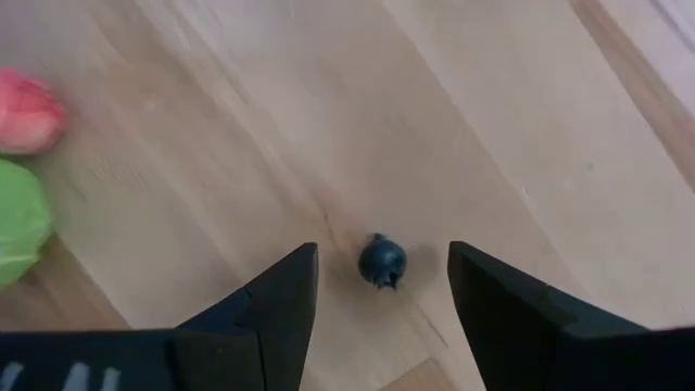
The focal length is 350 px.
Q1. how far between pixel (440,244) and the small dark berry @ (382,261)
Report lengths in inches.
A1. 0.8

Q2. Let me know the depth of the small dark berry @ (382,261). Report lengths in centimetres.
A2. 10.9

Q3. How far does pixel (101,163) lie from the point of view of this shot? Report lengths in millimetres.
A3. 115

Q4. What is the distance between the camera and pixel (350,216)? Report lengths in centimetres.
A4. 11.3

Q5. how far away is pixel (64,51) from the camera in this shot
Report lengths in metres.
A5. 0.112

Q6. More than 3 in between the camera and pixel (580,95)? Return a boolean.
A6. true

